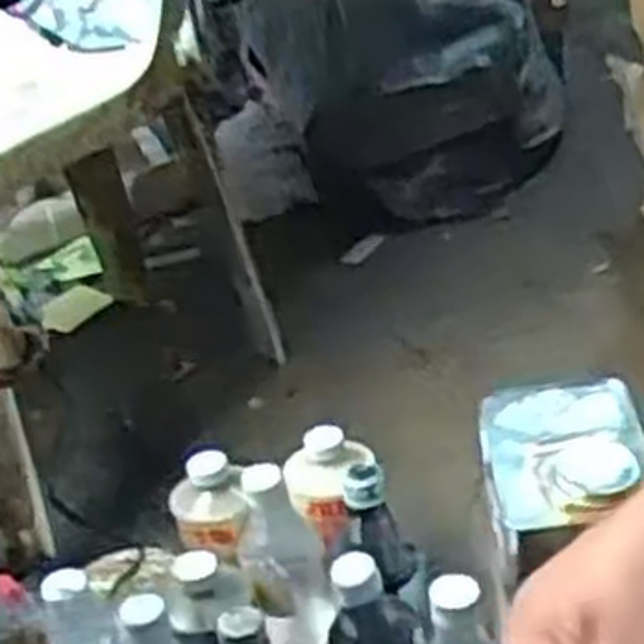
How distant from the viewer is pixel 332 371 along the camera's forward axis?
1386 millimetres

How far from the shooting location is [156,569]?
1005mm

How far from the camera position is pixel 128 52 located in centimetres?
121.0

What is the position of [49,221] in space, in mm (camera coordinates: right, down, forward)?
(-353, -131, 1681)

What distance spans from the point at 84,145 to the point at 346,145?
1.965ft

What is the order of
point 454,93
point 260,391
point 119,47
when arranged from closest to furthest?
point 119,47 → point 260,391 → point 454,93

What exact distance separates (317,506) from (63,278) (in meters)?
0.730

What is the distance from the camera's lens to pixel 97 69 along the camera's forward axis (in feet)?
4.034

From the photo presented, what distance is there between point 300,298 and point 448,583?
0.744 metres

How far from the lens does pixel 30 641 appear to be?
0.595m

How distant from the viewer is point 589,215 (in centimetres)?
162.4

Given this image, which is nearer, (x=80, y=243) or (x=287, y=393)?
(x=287, y=393)

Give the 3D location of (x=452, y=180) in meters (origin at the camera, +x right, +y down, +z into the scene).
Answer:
(0.174, -0.188, 1.678)

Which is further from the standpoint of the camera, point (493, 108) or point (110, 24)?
point (493, 108)

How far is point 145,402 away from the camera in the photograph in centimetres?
137.0

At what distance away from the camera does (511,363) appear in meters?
1.401

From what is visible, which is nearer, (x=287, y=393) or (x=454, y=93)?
(x=287, y=393)

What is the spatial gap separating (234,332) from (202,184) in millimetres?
241

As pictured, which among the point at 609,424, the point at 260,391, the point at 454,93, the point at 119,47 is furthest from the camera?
the point at 454,93

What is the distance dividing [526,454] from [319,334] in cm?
63.2

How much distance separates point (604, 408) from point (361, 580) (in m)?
0.205

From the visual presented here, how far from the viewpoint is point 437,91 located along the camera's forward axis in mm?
1649

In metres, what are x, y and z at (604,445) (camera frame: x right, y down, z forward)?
(0.188, 0.082, 0.833)
